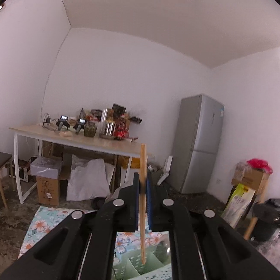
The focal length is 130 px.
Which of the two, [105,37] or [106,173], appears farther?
[105,37]

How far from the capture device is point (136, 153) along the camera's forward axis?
0.917 m

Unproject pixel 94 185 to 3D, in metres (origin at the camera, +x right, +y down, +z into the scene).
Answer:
(-0.494, 0.489, 1.315)

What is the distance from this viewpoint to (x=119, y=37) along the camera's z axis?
1.914m

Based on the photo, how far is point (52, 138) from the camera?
76.6 cm

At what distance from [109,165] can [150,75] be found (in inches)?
64.61

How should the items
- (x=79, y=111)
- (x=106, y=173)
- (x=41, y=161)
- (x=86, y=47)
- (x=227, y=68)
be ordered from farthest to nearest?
(x=227, y=68), (x=86, y=47), (x=79, y=111), (x=106, y=173), (x=41, y=161)

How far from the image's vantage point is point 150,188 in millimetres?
92

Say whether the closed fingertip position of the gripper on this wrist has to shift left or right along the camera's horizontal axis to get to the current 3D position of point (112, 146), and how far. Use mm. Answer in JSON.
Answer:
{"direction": "left", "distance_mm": 189}

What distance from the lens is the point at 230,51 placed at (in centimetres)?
163.2

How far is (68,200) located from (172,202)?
1405 millimetres

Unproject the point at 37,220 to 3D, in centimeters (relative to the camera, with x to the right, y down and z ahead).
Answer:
(-36.2, 27.7, 29.5)

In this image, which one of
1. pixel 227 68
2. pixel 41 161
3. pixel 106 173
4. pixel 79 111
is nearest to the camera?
pixel 41 161

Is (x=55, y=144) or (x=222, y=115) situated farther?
(x=222, y=115)

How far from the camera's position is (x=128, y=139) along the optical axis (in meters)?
1.422

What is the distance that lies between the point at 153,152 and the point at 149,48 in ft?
6.434

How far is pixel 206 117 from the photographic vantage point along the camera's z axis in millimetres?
1809

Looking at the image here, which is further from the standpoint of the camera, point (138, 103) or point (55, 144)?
point (138, 103)

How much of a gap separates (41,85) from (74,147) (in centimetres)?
122.2

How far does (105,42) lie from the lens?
1866 mm

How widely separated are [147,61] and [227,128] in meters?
1.818

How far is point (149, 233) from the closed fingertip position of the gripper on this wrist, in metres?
0.380

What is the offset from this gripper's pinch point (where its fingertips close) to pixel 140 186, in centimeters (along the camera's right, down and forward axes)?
(0.1, -0.2, -2.4)

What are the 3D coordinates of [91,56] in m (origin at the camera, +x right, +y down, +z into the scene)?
(-0.817, -1.432, 1.844)

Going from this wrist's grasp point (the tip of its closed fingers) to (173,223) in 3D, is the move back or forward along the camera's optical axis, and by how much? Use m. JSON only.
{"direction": "back", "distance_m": 0.069}

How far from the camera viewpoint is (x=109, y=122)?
4.193 feet

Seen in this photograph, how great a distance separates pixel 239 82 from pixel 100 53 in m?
2.492
